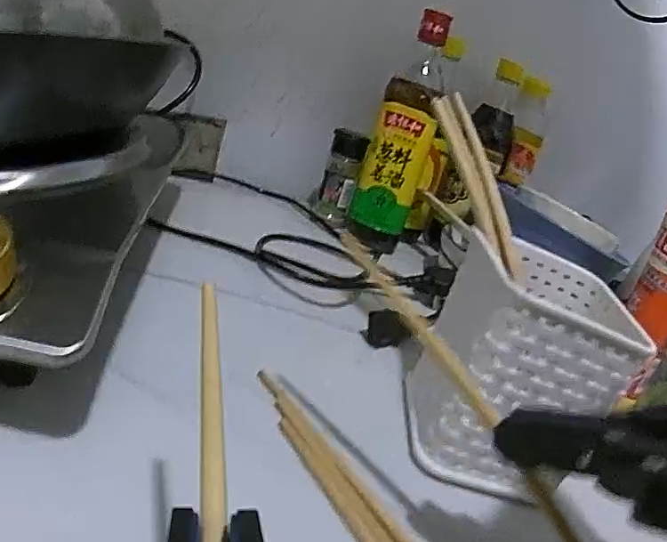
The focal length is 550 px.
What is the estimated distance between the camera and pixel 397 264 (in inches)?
22.21

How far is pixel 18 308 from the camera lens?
0.189 metres

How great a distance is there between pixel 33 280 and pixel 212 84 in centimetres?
45.7

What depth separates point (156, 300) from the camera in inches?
13.99

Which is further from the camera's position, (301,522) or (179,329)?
(179,329)

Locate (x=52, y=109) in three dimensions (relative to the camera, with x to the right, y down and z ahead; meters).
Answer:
(-0.144, -0.094, 0.259)

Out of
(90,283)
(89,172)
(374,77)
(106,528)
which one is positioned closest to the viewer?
(106,528)

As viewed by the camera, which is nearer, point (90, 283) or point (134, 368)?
point (90, 283)

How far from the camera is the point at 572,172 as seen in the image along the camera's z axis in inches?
27.91

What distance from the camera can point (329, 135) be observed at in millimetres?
649

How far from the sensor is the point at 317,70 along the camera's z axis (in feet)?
2.016

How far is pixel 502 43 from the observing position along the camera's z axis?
0.627 metres

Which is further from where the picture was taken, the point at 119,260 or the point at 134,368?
the point at 134,368

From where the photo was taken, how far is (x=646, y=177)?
0.726 metres

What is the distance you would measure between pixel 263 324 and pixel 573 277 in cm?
21.2

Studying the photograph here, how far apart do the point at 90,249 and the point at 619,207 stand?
0.752m

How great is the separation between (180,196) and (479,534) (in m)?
0.446

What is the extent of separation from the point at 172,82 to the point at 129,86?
309mm

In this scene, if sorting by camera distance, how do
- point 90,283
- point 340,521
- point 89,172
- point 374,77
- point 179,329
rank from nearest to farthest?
point 90,283 → point 340,521 → point 89,172 → point 179,329 → point 374,77

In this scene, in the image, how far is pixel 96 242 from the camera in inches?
9.19

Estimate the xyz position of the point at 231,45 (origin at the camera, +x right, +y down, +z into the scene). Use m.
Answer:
(-0.102, -0.263, 0.585)

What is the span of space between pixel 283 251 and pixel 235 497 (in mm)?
299

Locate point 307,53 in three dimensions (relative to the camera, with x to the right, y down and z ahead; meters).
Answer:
(-0.019, -0.254, 0.603)
